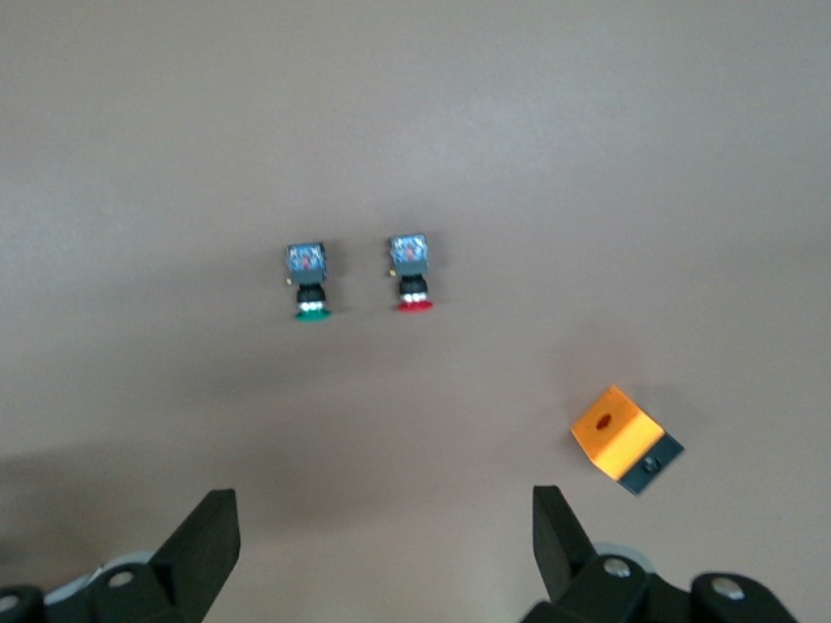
In the wrist camera view, aligning the jaws with the green-capped button at [308, 277] takes a move of 9.6 centimetres left and 5.6 centimetres up.
Measured from the fingertips, the orange block is 40.0 centimetres away.
The horizontal offset in the image from the tool tip to the red-capped button at [412, 269] is 0.8 centimetres right.
Seen from the hand camera, aiming at the red-capped button at [412, 269] calls for a shift up.
The fingertips would draw level with the red-capped button at [412, 269] after a forward move of 34.7 centimetres.
The gripper's remaining advance to be level with the green-capped button at [308, 277] is 34.7 centimetres.
